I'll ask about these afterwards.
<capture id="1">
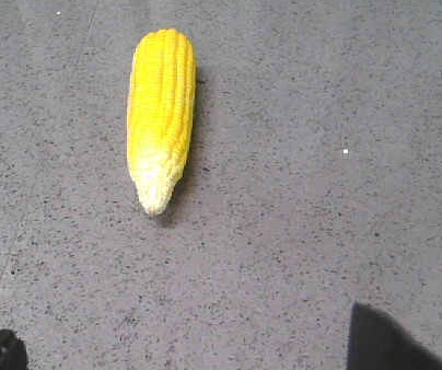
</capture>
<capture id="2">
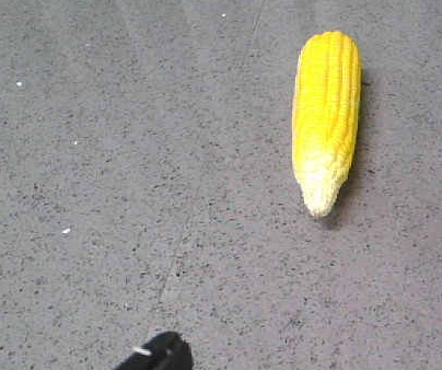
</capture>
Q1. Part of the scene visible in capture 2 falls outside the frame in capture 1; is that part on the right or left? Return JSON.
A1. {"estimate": "left"}

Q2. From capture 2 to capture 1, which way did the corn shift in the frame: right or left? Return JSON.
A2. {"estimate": "left"}

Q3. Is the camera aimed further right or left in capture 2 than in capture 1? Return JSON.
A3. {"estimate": "left"}

